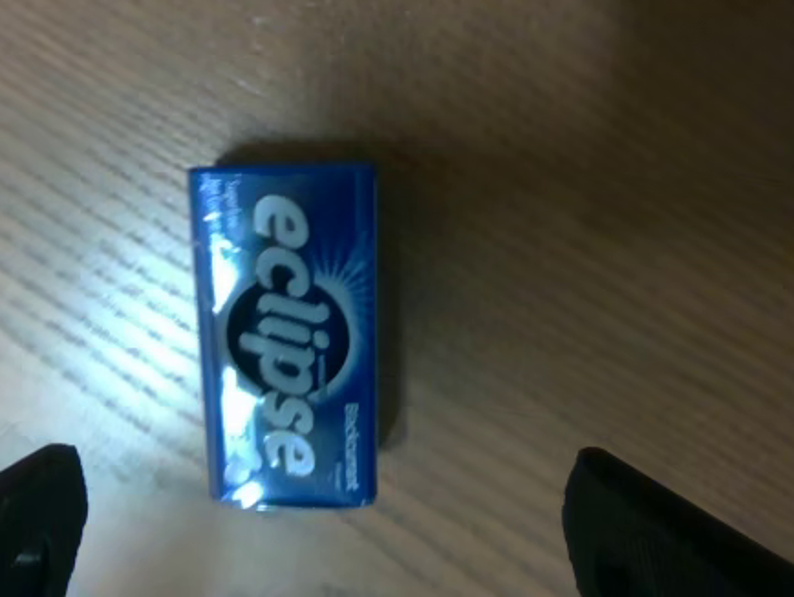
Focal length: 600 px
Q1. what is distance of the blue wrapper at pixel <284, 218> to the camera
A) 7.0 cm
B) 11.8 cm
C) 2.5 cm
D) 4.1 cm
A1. B) 11.8 cm

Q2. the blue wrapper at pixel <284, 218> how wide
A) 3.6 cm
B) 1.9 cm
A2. A) 3.6 cm

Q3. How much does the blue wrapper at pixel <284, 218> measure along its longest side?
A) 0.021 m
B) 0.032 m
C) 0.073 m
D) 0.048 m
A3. C) 0.073 m

